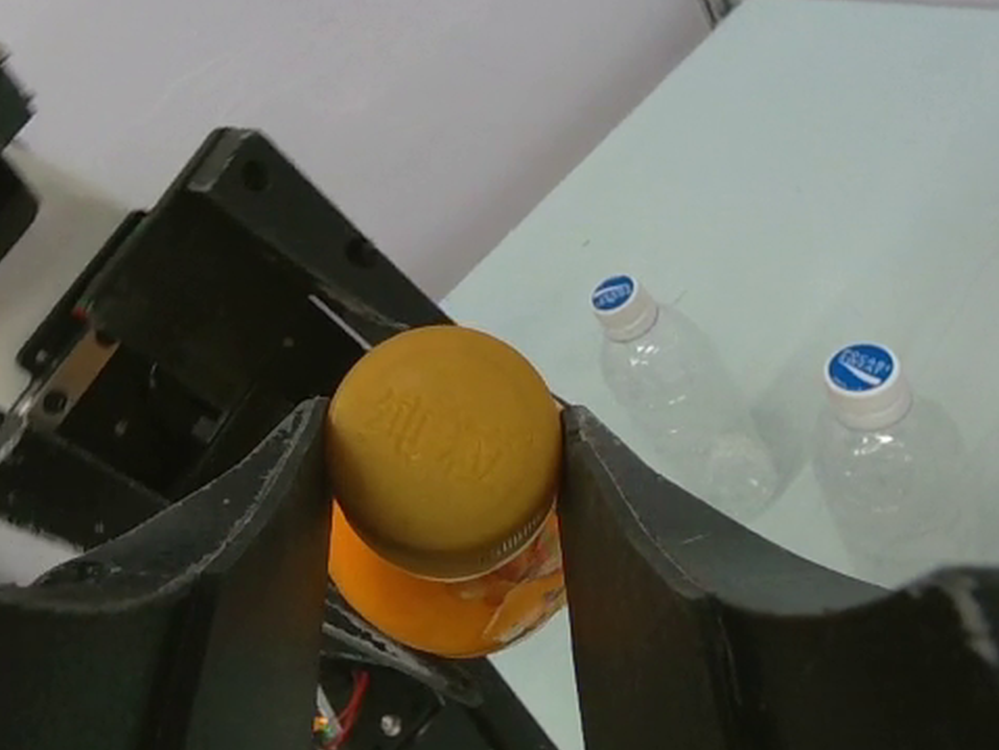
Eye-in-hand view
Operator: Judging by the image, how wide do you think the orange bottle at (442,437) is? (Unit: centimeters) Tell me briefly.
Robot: The width of the orange bottle at (442,437) is 3.4 centimeters.
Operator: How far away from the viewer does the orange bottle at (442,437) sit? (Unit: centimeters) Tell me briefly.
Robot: In camera coordinates, the orange bottle at (442,437) has a depth of 12.7 centimeters.
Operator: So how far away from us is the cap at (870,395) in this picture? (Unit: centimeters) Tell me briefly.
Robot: The distance between the lens and the cap at (870,395) is 32.3 centimeters.
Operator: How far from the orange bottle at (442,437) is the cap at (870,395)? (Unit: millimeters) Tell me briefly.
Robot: distance from the cap at (870,395) to the orange bottle at (442,437) is roughly 257 millimeters
